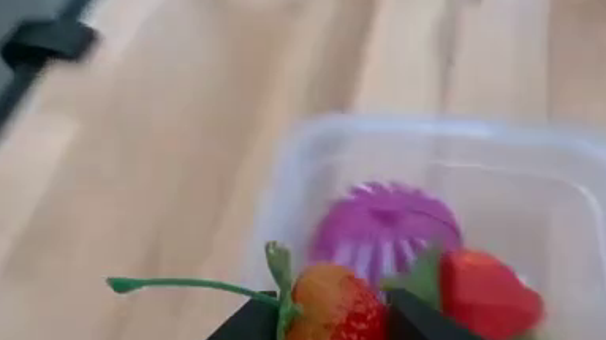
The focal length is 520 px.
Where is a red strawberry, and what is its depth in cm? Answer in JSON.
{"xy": [488, 301], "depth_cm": 14.8}
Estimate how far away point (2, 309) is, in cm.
22.1
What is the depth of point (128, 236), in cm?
23.4
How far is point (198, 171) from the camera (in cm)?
25.0
